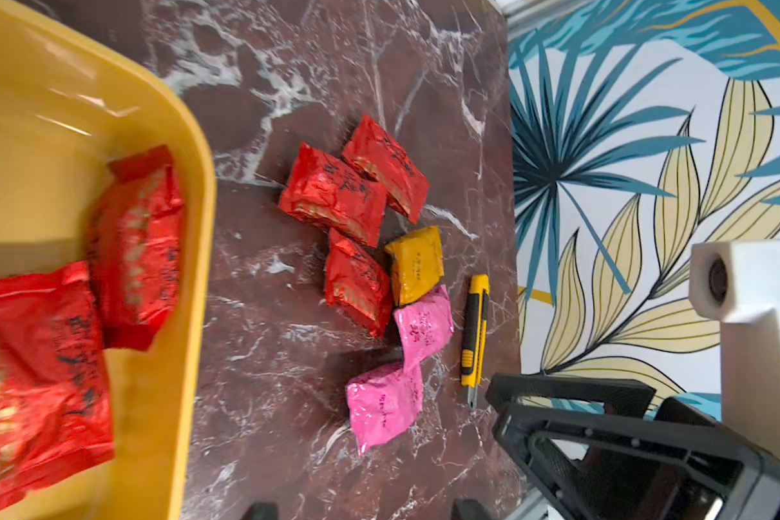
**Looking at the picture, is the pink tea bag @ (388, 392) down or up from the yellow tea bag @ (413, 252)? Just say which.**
Down

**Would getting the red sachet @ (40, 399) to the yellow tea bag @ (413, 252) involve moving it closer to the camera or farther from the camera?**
Farther

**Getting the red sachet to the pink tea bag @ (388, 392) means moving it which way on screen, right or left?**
Right

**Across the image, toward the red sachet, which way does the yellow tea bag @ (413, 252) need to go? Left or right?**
Left

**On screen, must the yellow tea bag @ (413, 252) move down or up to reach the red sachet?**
Down

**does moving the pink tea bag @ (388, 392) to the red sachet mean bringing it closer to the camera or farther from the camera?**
Closer

